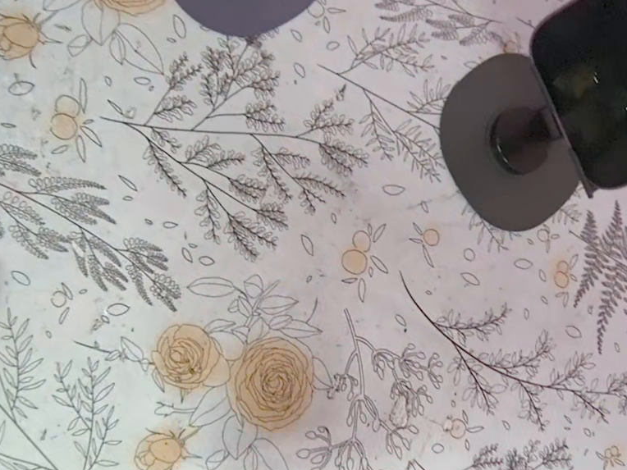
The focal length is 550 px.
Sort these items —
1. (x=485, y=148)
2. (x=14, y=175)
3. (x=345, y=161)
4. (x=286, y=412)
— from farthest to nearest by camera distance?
(x=485, y=148), (x=345, y=161), (x=286, y=412), (x=14, y=175)

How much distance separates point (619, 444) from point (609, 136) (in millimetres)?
168

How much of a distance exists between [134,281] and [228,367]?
0.176 ft

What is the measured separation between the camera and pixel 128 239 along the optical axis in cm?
23.6

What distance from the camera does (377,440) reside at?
25.8 cm

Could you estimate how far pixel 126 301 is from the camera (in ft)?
0.764

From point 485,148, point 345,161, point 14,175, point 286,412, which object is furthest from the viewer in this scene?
point 485,148

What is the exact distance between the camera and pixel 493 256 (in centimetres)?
28.6

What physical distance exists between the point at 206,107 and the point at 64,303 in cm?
10.1

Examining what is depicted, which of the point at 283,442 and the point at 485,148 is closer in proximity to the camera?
the point at 283,442

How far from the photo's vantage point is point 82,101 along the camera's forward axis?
23.6 centimetres

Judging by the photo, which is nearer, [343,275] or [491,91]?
[343,275]

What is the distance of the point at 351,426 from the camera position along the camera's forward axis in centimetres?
25.6

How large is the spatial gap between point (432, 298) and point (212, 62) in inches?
5.79

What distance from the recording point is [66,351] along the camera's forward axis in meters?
0.224

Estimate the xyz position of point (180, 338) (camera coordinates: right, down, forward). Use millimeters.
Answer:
(-58, 43, 238)

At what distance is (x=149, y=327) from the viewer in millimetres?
234

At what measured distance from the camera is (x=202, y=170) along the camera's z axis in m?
0.248

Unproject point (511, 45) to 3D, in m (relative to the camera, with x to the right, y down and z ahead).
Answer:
(0.104, -0.092, 0.301)

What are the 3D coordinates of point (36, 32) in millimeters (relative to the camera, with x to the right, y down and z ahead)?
(-116, -78, 234)

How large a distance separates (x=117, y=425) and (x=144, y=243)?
0.240 ft

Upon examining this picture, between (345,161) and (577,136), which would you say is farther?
(345,161)

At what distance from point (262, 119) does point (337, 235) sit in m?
0.061
